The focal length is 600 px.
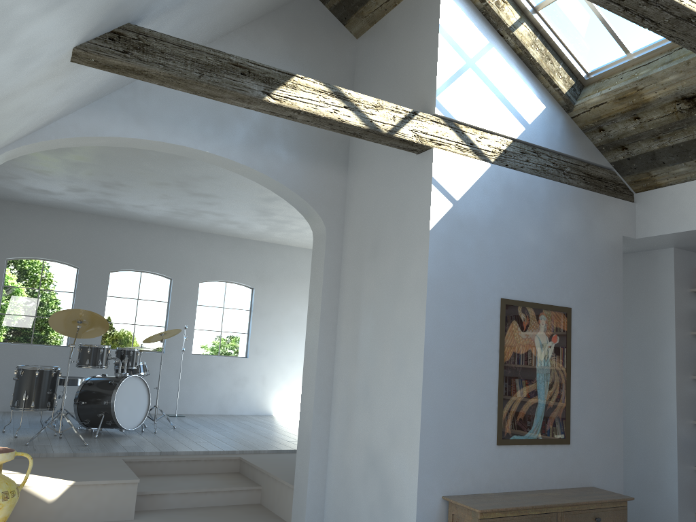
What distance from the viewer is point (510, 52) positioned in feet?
15.6

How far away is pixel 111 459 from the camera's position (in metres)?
5.71

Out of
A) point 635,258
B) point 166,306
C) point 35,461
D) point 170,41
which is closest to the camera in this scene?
point 170,41

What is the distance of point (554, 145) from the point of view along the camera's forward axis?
489 centimetres

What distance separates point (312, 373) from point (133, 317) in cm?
527

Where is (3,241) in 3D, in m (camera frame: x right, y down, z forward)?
(-4.88, -0.27, 8.55)

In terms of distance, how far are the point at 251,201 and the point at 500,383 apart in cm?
439

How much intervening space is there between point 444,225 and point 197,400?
6688mm

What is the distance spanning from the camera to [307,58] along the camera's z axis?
17.4 feet

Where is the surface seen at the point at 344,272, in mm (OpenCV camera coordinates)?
(-26, 97, 5190)

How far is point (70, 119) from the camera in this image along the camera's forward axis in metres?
4.31

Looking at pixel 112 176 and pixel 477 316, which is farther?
pixel 112 176

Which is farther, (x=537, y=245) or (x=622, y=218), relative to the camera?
(x=622, y=218)

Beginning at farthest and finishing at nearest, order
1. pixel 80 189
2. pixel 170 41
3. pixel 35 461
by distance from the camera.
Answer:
pixel 80 189 → pixel 35 461 → pixel 170 41

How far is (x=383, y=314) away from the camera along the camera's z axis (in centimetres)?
456

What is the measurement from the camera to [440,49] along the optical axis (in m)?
4.40

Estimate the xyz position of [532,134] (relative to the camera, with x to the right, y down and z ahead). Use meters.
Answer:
(1.46, -1.00, 4.77)

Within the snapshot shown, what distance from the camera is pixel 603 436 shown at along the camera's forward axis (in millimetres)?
4814

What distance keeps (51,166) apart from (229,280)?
387 cm

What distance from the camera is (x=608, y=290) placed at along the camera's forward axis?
5.02m

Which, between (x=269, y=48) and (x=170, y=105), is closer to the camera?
(x=170, y=105)

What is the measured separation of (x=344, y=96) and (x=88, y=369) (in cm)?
680

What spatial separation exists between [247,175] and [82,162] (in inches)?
96.5
